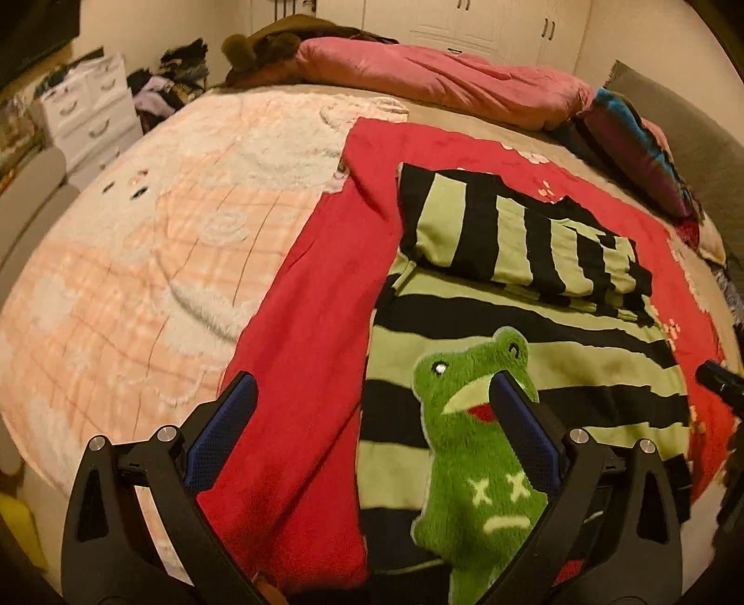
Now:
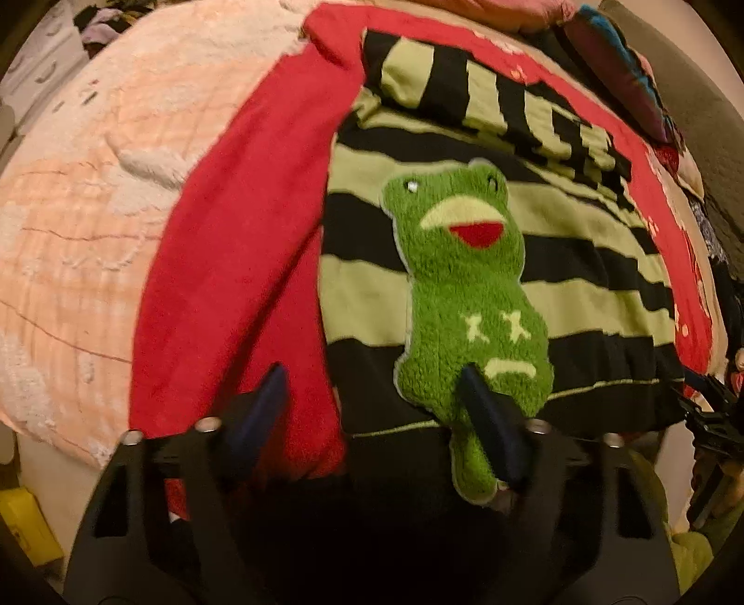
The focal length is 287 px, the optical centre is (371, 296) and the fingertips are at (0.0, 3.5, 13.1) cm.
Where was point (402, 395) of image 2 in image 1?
[416, 543]
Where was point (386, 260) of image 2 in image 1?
[412, 440]
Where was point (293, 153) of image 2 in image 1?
[334, 331]
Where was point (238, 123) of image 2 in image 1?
[283, 283]
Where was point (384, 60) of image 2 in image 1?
[419, 216]
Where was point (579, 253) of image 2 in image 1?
[591, 397]
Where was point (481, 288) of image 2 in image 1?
[492, 456]
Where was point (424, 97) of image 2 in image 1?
[455, 257]
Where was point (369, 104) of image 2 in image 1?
[405, 271]
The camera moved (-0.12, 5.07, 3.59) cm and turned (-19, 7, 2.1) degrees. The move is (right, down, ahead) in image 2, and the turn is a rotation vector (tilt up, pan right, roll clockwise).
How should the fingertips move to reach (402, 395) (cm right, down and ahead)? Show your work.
Match in image 1: (416, 543)
Lens distortion: too large to triangulate
Depth: about 12.2 cm
Right of the camera: about 1.4 cm
Down from the camera: about 4.4 cm
From the fingertips = (right, down, depth) - fingertips = (1.4, 4.4, 12.2) - (0.0, 3.5, 13.1) = (1.4, 0.9, -0.9) cm
Between the fingers? yes
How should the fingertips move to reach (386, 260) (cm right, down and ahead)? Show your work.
Match in image 1: (412, 440)
Lens distortion: too large to triangulate
Depth: about 14.9 cm
Right of the camera = (x - centre x) * depth / focal length = (386 - 371) * 14.9 / 287 = 0.8 cm
Down from the camera = (y - centre y) * depth / focal length = (260 - 296) * 14.9 / 287 = -1.9 cm
From the fingertips = (right, down, depth) - fingertips = (0.8, -1.9, 14.9) - (0.0, 3.5, 13.1) = (0.8, -5.4, 1.8) cm
Between the fingers? no
